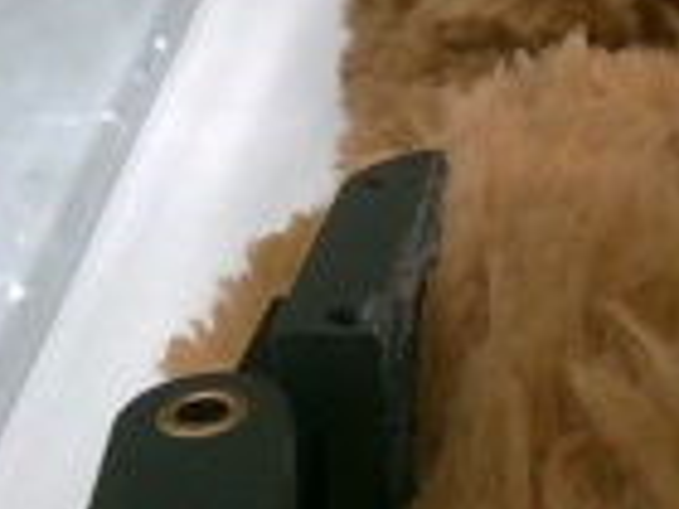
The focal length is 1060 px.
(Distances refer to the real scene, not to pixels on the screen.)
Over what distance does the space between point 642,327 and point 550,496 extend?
15mm

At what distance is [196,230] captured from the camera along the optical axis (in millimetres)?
258

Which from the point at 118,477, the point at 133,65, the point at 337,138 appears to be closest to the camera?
the point at 118,477

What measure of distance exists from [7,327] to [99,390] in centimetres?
3.2

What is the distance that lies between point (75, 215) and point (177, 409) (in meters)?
0.21

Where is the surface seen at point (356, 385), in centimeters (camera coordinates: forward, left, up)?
(7.5, -0.1, -0.9)

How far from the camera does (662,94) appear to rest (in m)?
0.10

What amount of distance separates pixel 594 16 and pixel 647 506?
0.09 m

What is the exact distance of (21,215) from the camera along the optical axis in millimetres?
279

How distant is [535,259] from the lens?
0.280 ft

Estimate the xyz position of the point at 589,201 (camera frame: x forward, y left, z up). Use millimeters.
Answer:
(88, -21, 4)

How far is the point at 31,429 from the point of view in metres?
0.25

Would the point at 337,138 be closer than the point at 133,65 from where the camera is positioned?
Yes

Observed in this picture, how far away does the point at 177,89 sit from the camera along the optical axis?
0.28 m

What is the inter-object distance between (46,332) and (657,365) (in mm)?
202

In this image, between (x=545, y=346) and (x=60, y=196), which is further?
(x=60, y=196)

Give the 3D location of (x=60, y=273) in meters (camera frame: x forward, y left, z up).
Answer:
(0.265, 0.063, -0.004)

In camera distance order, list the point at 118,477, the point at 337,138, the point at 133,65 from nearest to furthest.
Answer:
the point at 118,477 → the point at 337,138 → the point at 133,65

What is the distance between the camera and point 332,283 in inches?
3.19

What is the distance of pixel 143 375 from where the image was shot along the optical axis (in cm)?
24.3

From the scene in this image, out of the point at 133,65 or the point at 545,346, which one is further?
the point at 133,65

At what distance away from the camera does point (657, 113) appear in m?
0.10
